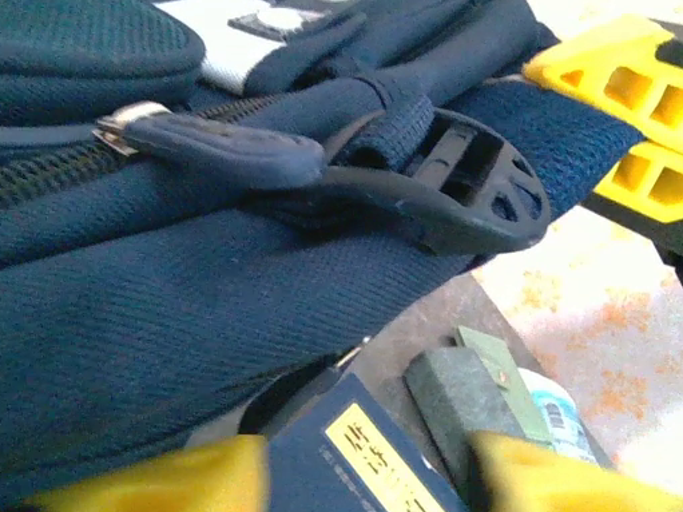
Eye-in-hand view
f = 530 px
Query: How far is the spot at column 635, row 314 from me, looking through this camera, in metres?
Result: around 0.567 metres
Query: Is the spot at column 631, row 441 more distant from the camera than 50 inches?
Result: no
